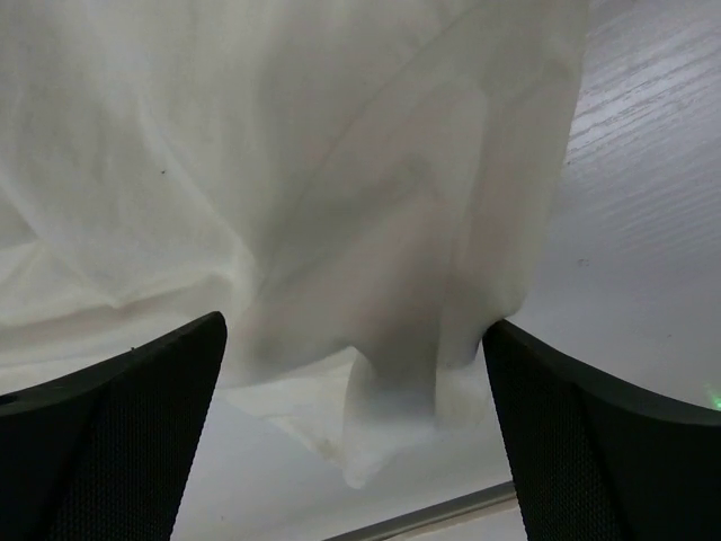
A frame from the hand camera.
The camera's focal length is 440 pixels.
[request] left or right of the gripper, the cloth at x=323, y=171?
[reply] left
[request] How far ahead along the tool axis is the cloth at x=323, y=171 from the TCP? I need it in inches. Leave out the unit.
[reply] 1.7
